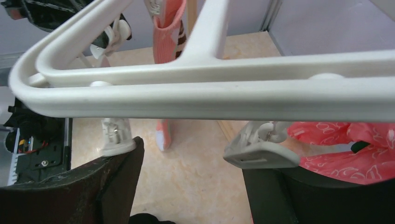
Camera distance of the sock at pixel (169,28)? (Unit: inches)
9.7
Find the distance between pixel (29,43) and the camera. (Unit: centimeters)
64.5
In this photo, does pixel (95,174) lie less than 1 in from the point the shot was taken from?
no
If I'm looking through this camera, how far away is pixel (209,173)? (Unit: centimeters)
51.6
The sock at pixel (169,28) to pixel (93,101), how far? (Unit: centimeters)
19.8
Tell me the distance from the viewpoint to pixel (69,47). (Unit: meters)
0.111
